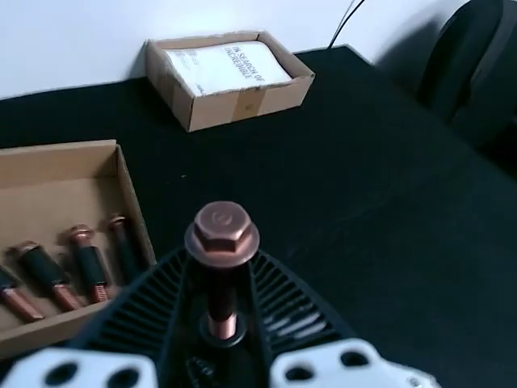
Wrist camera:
| the cardboard box at pixel x=199, y=112 major axis length | 19.9 cm. |
| shallower of the cardboard box at pixel x=199, y=112 and the copper bolt at pixel x=221, y=238 | The copper bolt. |
